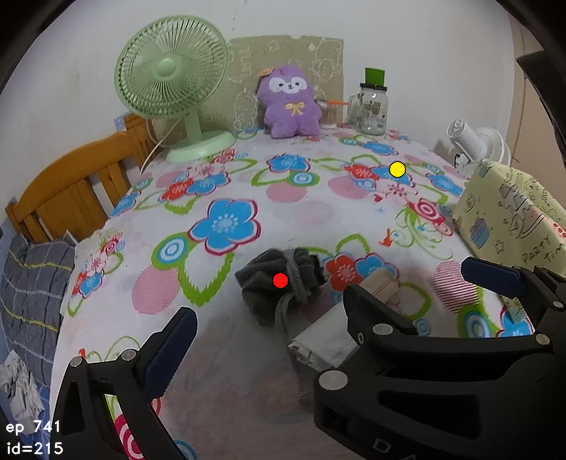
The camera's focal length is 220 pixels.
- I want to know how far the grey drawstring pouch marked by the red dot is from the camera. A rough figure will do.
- Roughly 14 centimeters.
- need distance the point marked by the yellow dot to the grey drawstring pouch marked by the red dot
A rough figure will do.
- Roughly 32 centimeters.
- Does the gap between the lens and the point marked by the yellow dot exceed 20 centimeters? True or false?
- True.
